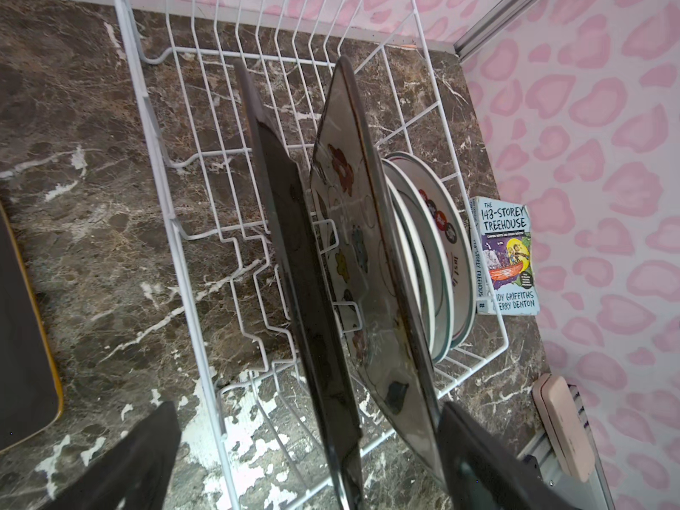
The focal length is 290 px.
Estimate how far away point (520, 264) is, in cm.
53.0
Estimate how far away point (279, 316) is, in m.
0.335
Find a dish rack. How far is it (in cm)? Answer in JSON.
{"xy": [287, 55], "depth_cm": 40.1}
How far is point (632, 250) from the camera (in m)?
0.503
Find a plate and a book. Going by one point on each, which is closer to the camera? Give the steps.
Plate: pixel (431, 188), depth ≈ 23.5 cm
Book: pixel (502, 218), depth ≈ 53.2 cm
Compare the depths: 23.5 < 53.2
Closer to the camera: plate
